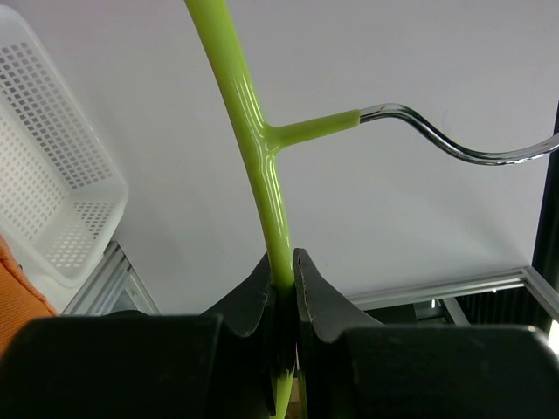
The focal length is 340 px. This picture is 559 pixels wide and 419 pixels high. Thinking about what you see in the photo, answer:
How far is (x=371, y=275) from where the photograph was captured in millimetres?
816

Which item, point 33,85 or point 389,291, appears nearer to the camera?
point 33,85

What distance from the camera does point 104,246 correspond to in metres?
0.578

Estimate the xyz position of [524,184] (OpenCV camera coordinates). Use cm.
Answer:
(48.4, -5.1, 67.9)

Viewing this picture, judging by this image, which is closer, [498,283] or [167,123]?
[167,123]

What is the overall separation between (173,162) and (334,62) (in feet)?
1.159

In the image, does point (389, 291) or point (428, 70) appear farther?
point (389, 291)

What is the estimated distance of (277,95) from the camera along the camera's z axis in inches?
23.56

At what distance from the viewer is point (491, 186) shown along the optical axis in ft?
2.242

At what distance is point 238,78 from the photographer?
0.255 ft

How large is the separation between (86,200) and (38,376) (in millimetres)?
722

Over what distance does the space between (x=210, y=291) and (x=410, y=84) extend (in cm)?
64.0

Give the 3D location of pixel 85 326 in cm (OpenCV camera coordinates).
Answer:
(-2.0, 1.2, 3.4)

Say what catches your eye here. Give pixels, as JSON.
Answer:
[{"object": "lime-green hanger", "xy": [262, 148]}]

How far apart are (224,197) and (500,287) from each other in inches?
26.68

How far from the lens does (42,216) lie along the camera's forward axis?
58.6 centimetres

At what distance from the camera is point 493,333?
0.034 meters

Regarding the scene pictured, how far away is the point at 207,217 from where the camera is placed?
0.734 metres
